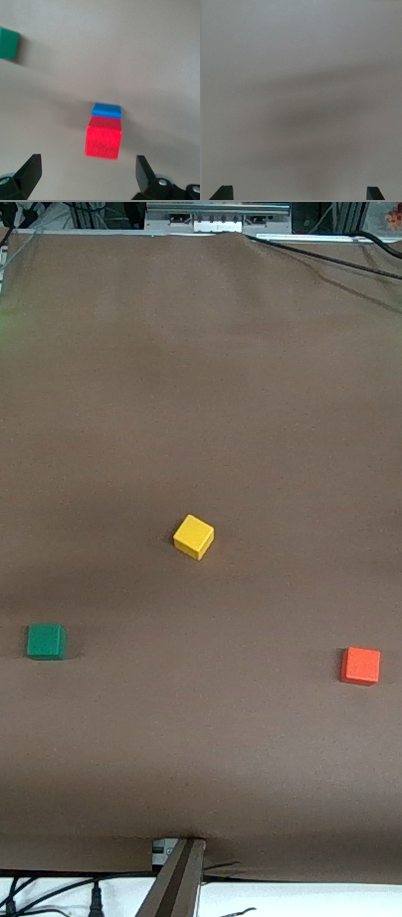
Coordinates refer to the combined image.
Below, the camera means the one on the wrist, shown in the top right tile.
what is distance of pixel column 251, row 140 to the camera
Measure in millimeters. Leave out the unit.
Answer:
599
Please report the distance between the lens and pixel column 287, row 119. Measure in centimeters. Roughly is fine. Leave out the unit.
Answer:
58
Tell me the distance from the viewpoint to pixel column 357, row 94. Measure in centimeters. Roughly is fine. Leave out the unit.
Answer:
55
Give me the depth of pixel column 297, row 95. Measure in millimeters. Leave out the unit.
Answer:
554
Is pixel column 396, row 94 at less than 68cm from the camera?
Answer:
yes
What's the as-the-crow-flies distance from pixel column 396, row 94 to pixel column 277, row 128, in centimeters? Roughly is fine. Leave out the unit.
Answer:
31
